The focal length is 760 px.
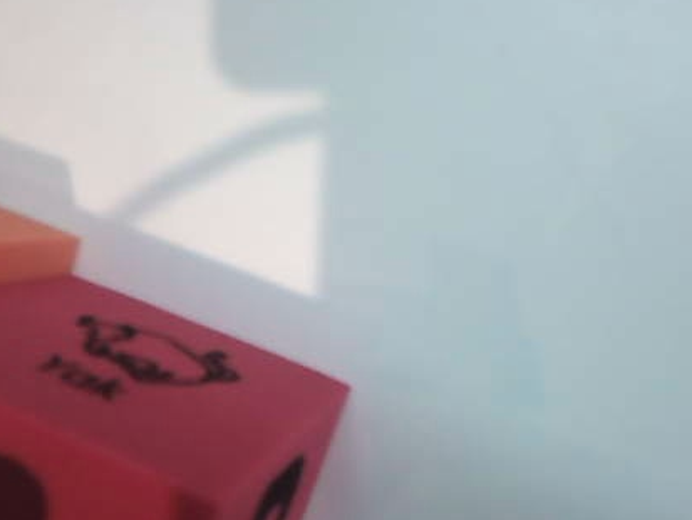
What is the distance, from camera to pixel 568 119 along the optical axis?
0.107 meters

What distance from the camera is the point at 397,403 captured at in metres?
0.116

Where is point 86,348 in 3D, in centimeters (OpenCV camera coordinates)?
(-3.3, 1.1, 9.8)

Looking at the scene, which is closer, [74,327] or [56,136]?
[74,327]

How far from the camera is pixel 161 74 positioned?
0.121 m

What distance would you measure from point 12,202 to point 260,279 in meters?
0.045

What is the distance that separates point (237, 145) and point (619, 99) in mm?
56

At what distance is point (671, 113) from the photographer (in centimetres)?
10.4

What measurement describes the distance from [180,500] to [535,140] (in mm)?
68

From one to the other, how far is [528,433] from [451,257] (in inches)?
1.12

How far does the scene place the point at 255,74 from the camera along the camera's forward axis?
0.386 ft

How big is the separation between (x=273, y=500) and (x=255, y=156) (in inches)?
2.05

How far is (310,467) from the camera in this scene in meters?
0.110

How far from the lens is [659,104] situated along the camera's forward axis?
10.4 cm

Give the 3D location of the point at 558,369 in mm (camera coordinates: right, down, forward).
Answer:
(31, 16, 110)

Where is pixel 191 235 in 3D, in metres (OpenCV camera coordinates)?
(-0.024, -0.004, 0.122)

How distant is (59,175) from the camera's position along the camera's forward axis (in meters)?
0.127

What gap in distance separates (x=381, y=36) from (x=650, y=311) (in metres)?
0.055

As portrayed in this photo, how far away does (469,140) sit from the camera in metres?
0.110

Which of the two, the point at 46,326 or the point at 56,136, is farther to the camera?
the point at 56,136
